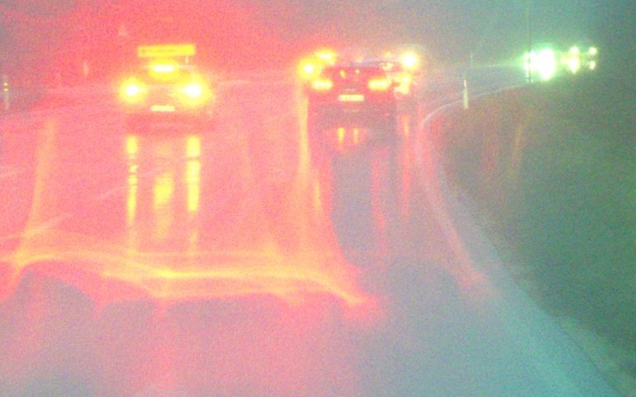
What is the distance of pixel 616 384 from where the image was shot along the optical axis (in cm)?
1298

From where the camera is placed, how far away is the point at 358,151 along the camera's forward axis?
53.3 meters

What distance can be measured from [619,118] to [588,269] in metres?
3.53

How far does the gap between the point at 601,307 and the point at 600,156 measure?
1385 millimetres

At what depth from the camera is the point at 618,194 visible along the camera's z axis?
16.2 meters

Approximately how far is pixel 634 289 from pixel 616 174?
69 centimetres

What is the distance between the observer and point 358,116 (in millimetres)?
53189

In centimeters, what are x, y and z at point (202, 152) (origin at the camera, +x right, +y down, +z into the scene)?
(-249, -99, 5820)

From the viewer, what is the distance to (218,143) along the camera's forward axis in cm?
5842

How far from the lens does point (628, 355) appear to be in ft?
48.7

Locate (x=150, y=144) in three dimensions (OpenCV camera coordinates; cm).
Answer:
(-361, -116, 5826)

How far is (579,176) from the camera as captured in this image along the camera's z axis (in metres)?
16.3

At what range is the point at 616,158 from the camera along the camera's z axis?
1627 cm

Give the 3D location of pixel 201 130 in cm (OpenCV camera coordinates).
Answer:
(-250, -146, 5825)

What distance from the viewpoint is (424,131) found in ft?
174

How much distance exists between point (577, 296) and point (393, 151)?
3709 cm
